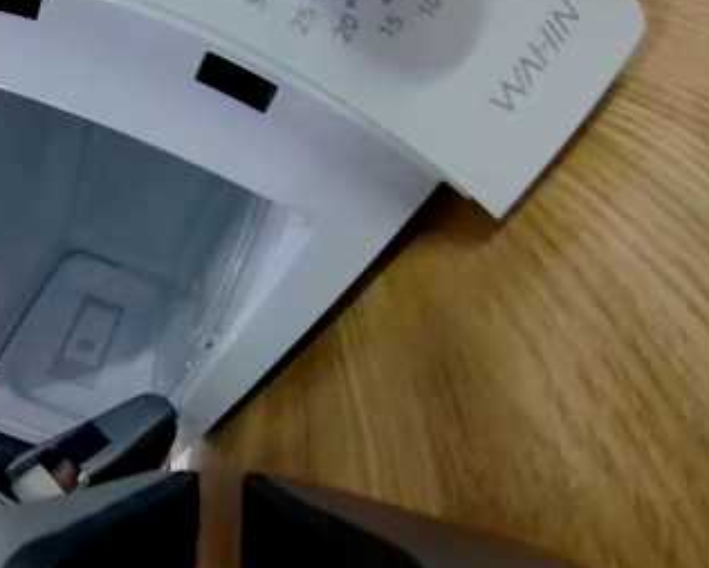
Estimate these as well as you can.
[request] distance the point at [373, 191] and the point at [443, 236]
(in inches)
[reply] 1.6
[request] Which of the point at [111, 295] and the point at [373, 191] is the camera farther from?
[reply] point at [111, 295]
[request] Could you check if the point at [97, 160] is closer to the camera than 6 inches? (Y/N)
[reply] N
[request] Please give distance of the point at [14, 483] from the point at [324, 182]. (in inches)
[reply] 8.2
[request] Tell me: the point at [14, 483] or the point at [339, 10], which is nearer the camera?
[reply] point at [339, 10]
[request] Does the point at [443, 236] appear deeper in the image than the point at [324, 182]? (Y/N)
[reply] Y
